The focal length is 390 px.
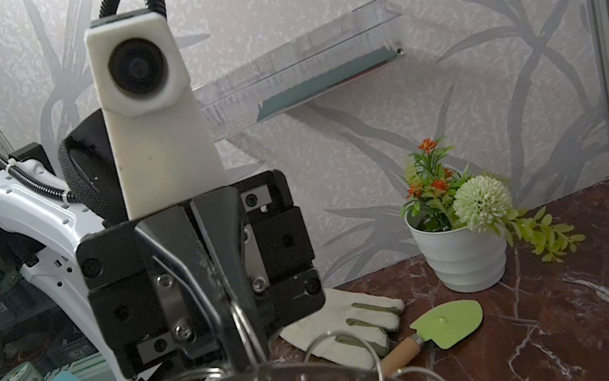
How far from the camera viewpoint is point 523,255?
0.62 m

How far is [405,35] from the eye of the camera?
0.68 meters

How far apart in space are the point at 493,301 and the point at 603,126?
1.289 ft

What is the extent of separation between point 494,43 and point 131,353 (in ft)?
2.32

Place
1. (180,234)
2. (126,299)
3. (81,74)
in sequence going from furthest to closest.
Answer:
(81,74) > (126,299) > (180,234)

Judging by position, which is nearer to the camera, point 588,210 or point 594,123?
point 588,210

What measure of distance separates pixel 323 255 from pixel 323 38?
1.293 feet

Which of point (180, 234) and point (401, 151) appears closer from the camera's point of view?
point (180, 234)

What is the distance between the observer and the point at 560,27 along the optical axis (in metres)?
0.68

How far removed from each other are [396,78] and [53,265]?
57.8 centimetres

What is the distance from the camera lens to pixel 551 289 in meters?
0.54

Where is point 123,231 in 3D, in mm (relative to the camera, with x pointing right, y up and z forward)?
(-76, -16, 159)

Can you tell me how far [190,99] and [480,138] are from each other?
0.68m

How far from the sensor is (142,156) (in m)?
0.17

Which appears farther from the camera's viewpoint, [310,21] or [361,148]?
[361,148]

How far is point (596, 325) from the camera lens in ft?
1.56

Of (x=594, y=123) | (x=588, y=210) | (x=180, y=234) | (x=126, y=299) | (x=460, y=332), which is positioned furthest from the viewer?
(x=594, y=123)

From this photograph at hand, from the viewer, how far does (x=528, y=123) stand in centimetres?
73.1

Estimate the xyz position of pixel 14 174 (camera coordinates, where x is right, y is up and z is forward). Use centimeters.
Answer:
(-30.4, 1.6, 39.3)

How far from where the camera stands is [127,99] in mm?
150

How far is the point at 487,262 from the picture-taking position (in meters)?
0.56

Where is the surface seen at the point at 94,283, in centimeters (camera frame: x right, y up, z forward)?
(-8.8, -3.6, 15.7)

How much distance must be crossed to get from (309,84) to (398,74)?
0.579 ft
